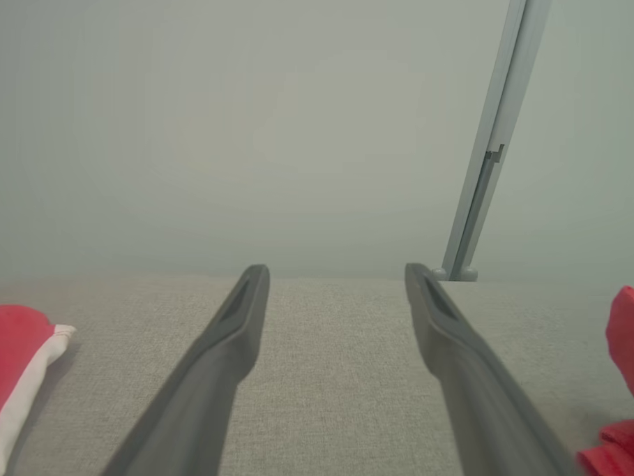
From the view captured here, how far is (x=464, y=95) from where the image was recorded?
1.881 feet

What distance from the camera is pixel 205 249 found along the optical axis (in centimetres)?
64.0

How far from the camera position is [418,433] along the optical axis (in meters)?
0.20

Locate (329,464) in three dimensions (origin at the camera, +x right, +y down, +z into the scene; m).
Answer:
(0.007, 0.127, 0.184)

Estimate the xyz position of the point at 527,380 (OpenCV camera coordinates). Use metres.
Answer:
(0.164, 0.112, 0.247)

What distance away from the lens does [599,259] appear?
0.72 meters

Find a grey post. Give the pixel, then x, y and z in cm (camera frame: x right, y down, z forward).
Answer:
[489, 144], at (32.3, -17.5, 61.9)

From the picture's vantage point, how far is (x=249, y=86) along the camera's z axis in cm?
54.5

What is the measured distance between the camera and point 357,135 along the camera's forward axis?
585mm

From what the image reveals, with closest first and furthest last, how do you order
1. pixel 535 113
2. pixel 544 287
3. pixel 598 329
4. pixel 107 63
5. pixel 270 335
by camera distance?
pixel 270 335 < pixel 598 329 < pixel 544 287 < pixel 107 63 < pixel 535 113

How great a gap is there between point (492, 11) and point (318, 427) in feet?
2.11

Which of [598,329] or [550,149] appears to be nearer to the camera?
[598,329]

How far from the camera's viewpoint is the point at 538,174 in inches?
25.26

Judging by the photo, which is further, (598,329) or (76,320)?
(598,329)

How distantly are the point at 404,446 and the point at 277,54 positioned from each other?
53.7 cm

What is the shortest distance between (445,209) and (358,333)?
441mm

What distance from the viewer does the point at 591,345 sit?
29.4 cm

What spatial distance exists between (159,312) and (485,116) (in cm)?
59.7
